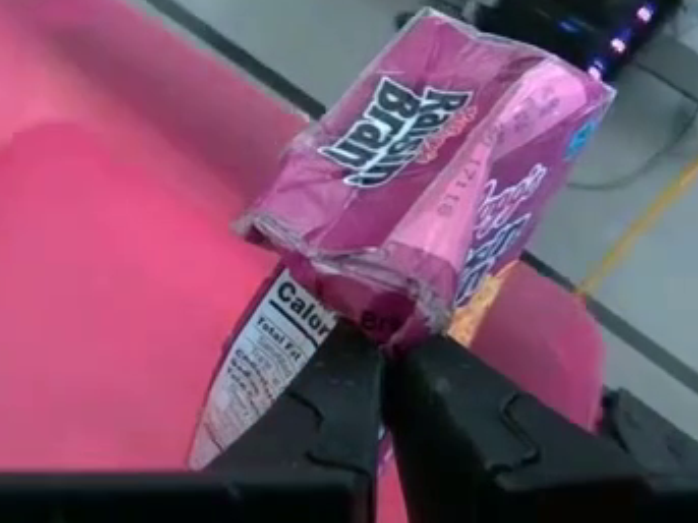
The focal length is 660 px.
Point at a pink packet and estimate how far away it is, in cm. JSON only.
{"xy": [416, 178], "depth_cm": 9.9}
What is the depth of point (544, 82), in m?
0.104
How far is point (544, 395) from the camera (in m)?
0.229
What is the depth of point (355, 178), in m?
0.101
